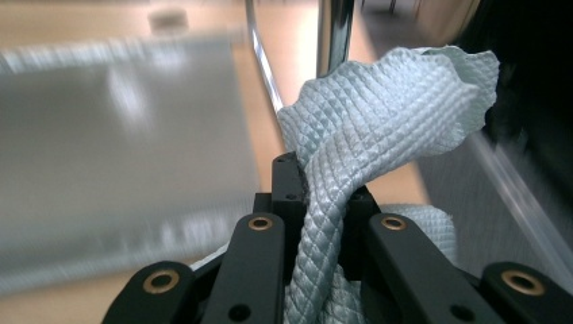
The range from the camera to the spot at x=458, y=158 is 111.9 cm.
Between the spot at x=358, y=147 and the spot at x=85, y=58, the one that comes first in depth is the spot at x=358, y=147.
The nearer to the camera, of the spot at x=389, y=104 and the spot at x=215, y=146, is the spot at x=389, y=104.
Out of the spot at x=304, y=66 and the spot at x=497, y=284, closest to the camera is the spot at x=497, y=284.
